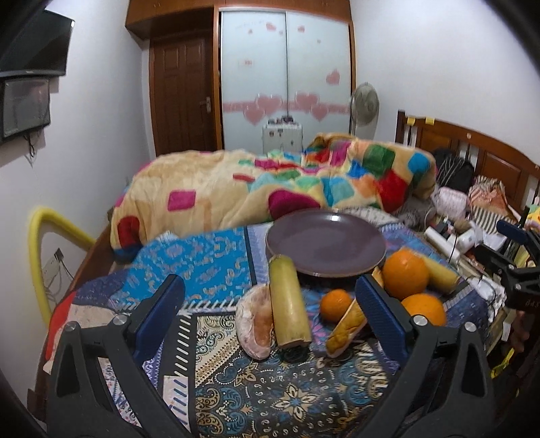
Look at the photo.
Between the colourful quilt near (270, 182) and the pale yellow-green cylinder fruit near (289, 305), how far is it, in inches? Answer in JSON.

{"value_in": 18.1}

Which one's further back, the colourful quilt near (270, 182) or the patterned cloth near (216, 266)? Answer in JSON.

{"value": "colourful quilt"}

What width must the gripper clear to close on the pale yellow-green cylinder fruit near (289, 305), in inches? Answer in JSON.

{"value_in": 1.3}

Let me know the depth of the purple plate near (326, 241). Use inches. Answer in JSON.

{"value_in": 13.4}

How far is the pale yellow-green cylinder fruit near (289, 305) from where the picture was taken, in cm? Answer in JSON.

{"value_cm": 19.2}

